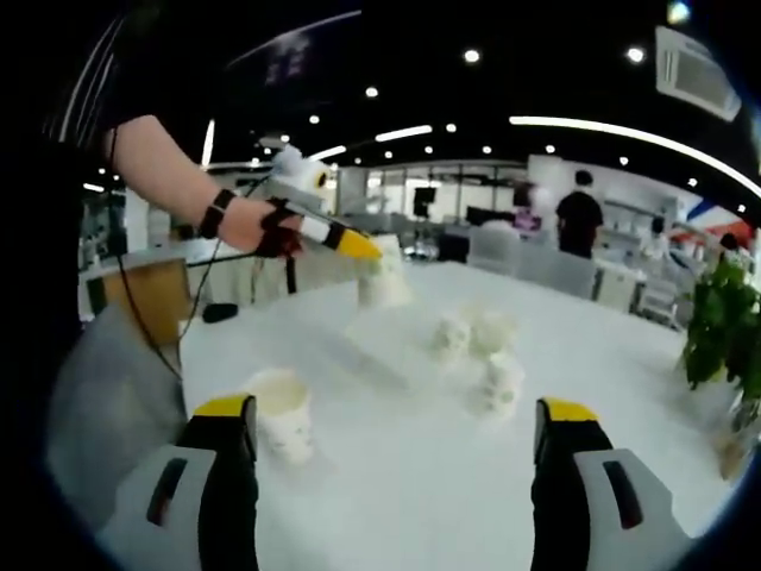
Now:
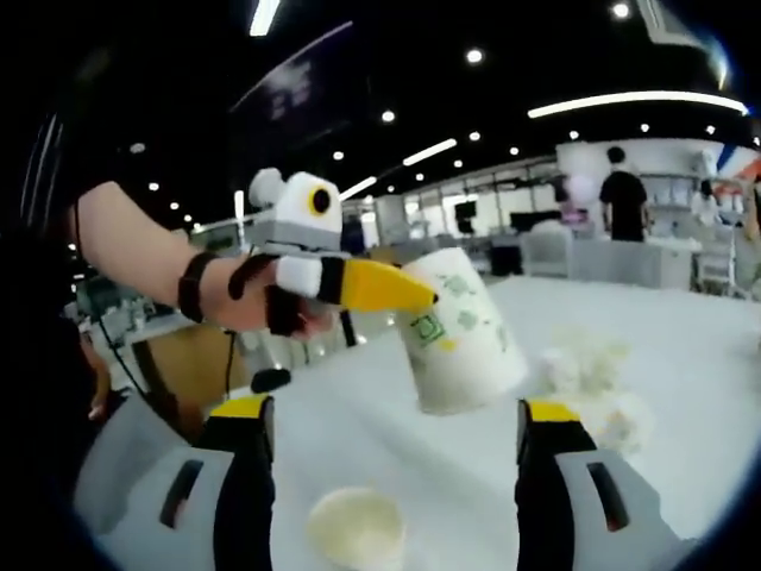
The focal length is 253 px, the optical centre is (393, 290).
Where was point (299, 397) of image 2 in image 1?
[242, 327]
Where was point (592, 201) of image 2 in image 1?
[550, 213]
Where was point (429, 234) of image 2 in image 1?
[385, 211]
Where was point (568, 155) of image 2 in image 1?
[539, 166]
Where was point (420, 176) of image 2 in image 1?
[389, 154]
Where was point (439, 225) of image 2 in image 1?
[396, 204]
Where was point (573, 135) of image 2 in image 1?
[550, 149]
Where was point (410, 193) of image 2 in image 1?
[376, 168]
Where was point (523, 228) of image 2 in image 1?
[476, 223]
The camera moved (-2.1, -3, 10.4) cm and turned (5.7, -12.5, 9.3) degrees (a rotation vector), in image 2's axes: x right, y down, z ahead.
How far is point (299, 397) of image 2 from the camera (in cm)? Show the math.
Match in image 1: (242, 327)
Lens distortion: too large to triangulate
Depth ≈ 43.7 cm
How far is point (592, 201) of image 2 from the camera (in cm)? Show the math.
Match in image 1: (550, 213)
Lens distortion: too large to triangulate
Depth ≈ 221.2 cm
